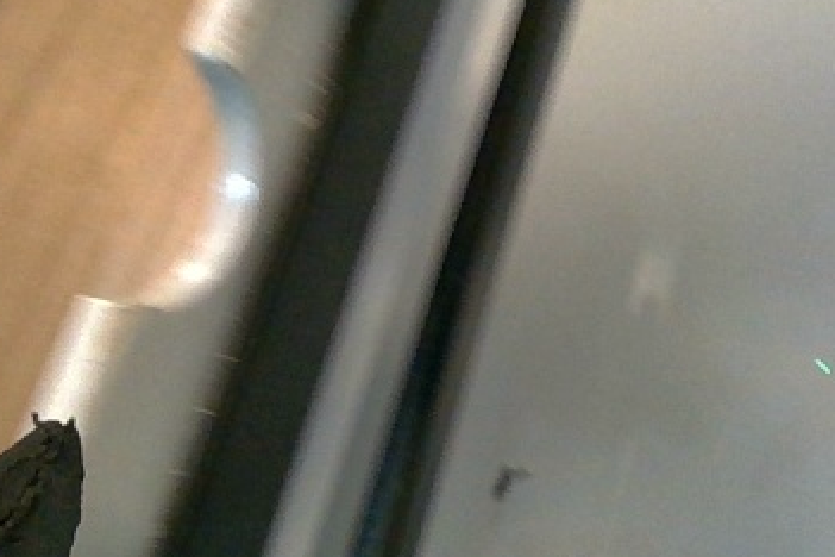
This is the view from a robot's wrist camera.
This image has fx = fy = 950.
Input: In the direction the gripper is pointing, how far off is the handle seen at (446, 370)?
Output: 37 millimetres.
